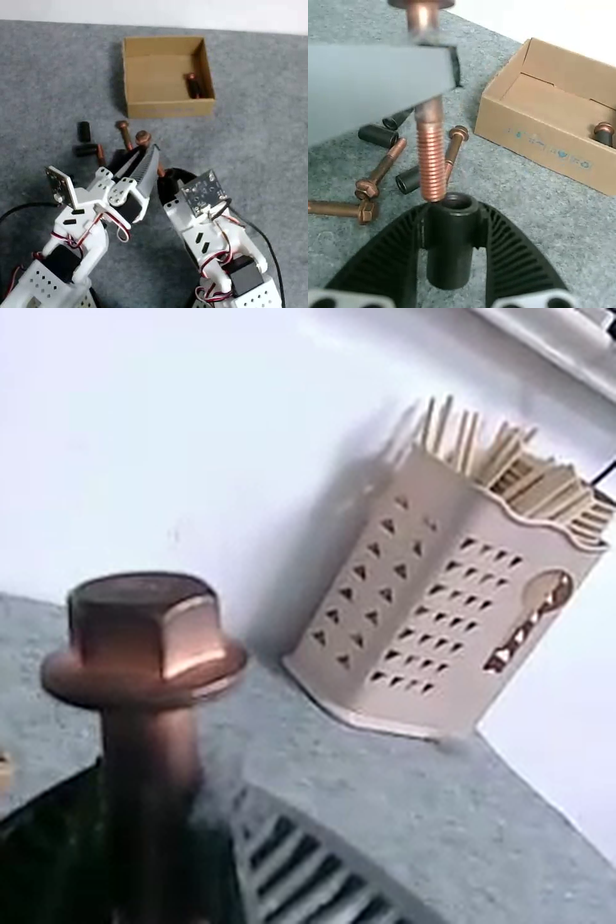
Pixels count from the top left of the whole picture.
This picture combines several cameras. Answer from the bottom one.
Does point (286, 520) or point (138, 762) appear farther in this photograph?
point (286, 520)

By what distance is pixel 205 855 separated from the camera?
0.109 meters

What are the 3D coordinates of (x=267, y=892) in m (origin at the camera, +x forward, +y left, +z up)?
(0.100, 0.004, -0.025)

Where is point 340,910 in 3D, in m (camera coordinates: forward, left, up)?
(0.099, -0.003, -0.026)

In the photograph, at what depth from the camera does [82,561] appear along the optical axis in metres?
0.587

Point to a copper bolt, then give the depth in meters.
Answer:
[146,774], 0.107 meters

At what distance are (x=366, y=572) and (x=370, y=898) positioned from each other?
61.3cm

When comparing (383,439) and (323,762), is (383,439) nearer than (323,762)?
No

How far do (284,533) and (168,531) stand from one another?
8.7 centimetres

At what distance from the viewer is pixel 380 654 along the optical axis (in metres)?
0.692

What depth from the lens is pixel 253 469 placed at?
2.070ft

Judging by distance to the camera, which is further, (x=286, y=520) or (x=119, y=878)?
(x=286, y=520)

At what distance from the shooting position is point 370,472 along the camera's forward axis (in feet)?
2.278

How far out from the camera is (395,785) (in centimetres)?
63.7

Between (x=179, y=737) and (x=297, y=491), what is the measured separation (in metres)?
0.563

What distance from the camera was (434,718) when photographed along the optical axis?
76.5 centimetres

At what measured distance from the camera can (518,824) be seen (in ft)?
2.292

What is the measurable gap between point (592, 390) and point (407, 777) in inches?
12.22
